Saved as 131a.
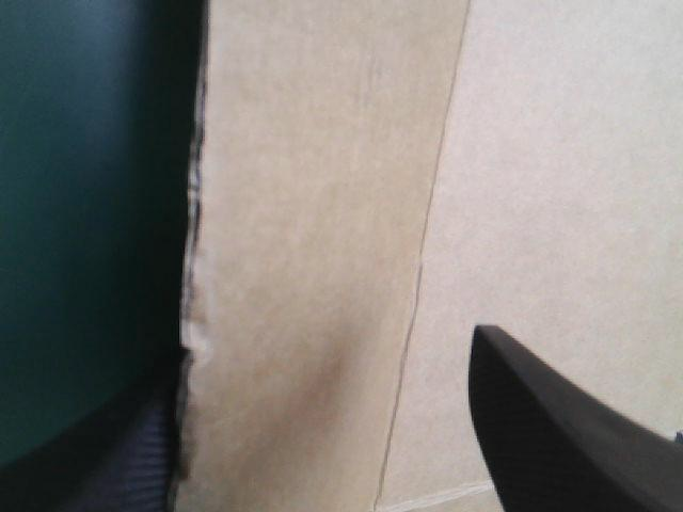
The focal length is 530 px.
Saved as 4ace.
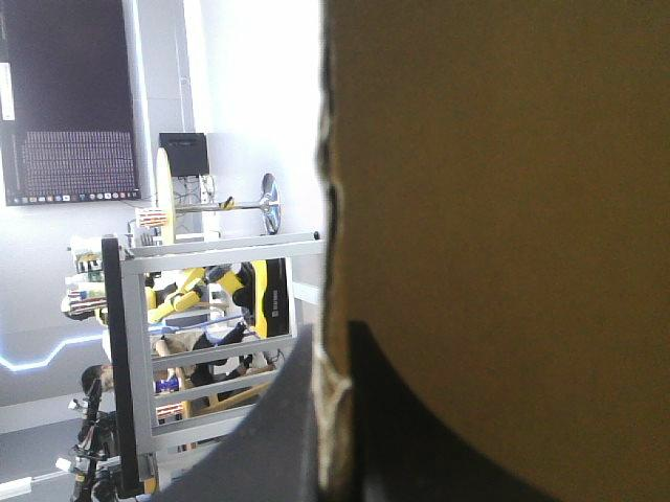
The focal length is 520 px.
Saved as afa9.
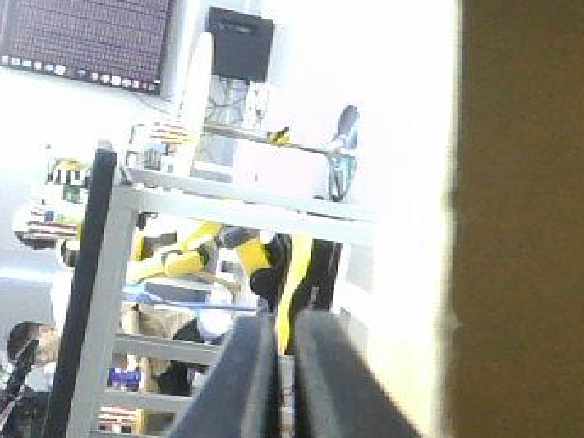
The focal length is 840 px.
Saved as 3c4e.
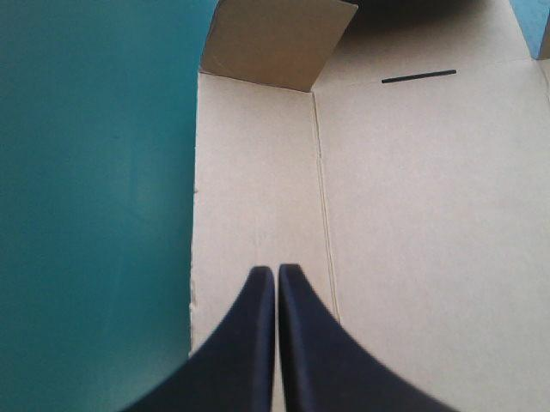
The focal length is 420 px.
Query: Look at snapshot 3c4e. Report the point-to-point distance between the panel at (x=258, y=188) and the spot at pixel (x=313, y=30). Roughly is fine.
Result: around 0.12 m
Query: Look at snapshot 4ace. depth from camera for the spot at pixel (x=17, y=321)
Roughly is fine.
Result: around 5.54 m
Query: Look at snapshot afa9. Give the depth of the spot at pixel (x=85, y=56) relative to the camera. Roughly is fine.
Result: around 6.07 m
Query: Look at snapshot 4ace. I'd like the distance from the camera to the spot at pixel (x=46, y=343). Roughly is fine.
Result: around 5.64 m
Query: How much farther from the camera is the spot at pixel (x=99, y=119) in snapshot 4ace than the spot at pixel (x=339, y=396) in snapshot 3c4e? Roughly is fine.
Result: 5.59 m
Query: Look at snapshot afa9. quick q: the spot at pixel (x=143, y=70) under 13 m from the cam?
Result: yes
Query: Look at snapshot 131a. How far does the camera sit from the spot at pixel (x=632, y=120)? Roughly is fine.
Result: around 0.18 m
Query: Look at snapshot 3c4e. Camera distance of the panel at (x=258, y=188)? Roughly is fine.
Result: around 0.32 m
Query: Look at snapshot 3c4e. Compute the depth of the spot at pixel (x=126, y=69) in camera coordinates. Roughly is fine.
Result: around 0.39 m
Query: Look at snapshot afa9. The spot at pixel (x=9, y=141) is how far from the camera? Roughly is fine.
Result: around 6.15 m
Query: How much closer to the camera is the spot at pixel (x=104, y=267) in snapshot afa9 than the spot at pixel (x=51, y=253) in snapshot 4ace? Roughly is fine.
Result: 3.42 m
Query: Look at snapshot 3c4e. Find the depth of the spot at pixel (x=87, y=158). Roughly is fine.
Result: around 0.36 m
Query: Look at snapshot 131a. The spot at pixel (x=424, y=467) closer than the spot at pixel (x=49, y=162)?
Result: no
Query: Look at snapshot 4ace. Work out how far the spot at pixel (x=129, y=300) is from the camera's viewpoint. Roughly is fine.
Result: around 1.95 m
